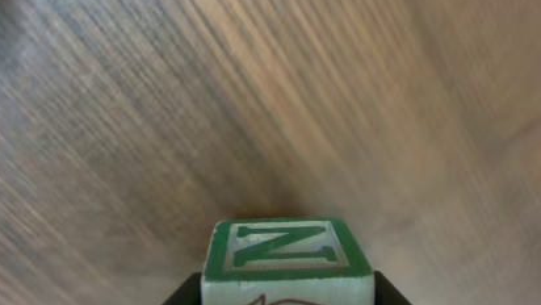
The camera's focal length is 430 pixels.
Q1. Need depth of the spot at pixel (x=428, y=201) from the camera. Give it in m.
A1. It's about 0.120m away.

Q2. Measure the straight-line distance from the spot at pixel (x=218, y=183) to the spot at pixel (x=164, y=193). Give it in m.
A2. It's about 0.013m.

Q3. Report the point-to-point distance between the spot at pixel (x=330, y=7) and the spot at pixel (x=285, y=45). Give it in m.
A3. About 0.015m apart.

